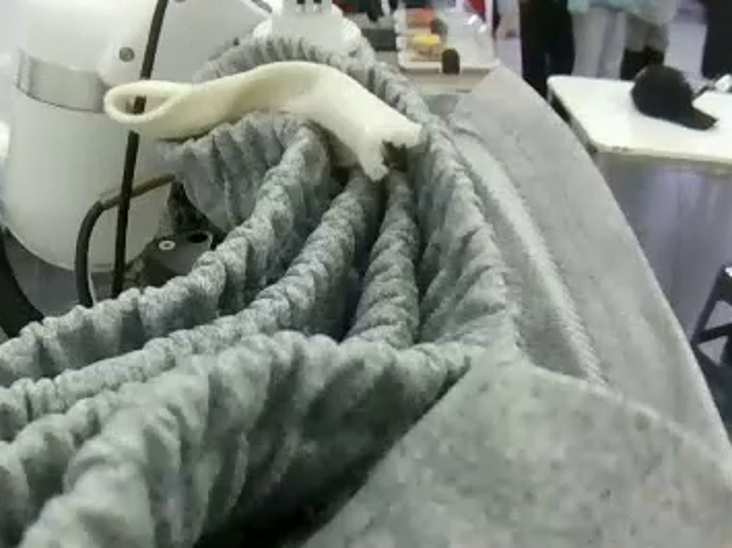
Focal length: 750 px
Prompt: Estimate the camera's range to the spot at column 638, row 83. No need to be exact. Use a full sentence.
Response: The camera's distance to the spot at column 638, row 83 comes out to 1.9 m.

Prompt: Please give distance of the spot at column 687, row 132 from the spot at column 533, row 23. No need to be exact. Use a full sentence.
Response: The actual distance between the spot at column 687, row 132 and the spot at column 533, row 23 is close to 2.4 m.

Prompt: Report the depth value at the spot at column 658, row 81. No need to be exact. Use a full sentence.
Response: The depth of the spot at column 658, row 81 is 1.8 m.

Prompt: How far from the camera would you say the spot at column 533, row 23 is? No need to be exact. Use a full sentence.
Response: The camera is separated from the spot at column 533, row 23 by 4.0 m.

Prompt: From this vantage point, how far off is the spot at column 687, row 132? No need to be exact. Use a full sentence.
Response: The distance from the camera to the spot at column 687, row 132 is 1.8 m.

Prompt: What depth does the camera see the spot at column 578, row 38 at? No need to be exact. Use a full sentence.
Response: From the viewpoint of this photo, the spot at column 578, row 38 is 3.7 m away.

Prompt: How far away from the viewer does the spot at column 590, row 29 sit? No need to be exact. Use a full sentence.
Response: The camera's distance to the spot at column 590, row 29 comes out to 3.6 m.

Prompt: Distance of the spot at column 557, row 48 from the lens? No need to be exact. Use a full sentence.
Response: From the viewpoint of this photo, the spot at column 557, row 48 is 4.0 m away.

